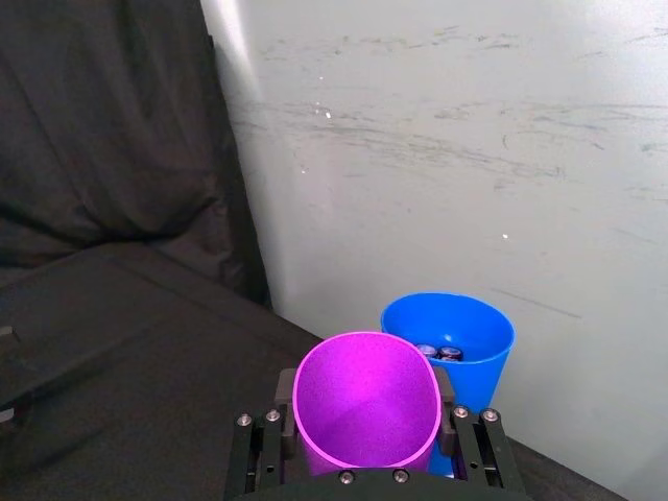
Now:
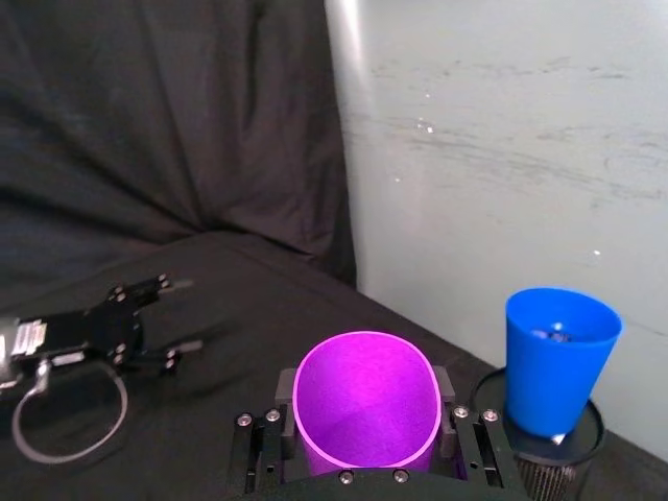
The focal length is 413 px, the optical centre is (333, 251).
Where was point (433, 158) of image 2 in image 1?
[335, 145]
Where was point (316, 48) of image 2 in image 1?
[192, 29]
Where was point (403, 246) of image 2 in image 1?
[318, 242]
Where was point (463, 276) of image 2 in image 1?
[381, 269]
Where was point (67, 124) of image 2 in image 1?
out of view
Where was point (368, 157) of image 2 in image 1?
[271, 148]
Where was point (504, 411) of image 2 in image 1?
hidden
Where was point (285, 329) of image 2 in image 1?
[166, 361]
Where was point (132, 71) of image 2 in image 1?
out of view
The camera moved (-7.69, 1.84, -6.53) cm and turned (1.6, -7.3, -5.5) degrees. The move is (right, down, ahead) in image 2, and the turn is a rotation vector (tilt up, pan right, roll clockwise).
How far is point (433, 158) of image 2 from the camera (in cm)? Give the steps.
In image 1: (335, 145)
Lens distortion: small
Without the rotation = (335, 145) rotated by (-1.6, 7.3, 5.5) degrees = (397, 159)
Disparity in x = 397 - 433 = -36 px
Pixels from centre = 397 - 333 = 64 px
Depth = (focal length · move right - pixels from centre · move ahead) / disparity = (413 · (-7.69) - 64 · (-6.53)) / (-36) = (-3175.97 - (-417.92)) / (-36) = -2758.05 / (-36) = 76.6 cm
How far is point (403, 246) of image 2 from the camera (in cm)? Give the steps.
In image 1: (318, 242)
Lens distortion: small
Without the rotation = (318, 242) rotated by (-1.6, 7.3, 5.5) degrees = (371, 255)
Disparity in x = 371 - 403 = -32 px
Pixels from centre = 371 - 333 = 38 px
Depth = (focal length · move right - pixels from centre · move ahead) / disparity = (413 · (-7.69) - 38 · (-6.53)) / (-32) = (-3175.97 - (-248.14)) / (-32) = -2927.83 / (-32) = 91.5 cm
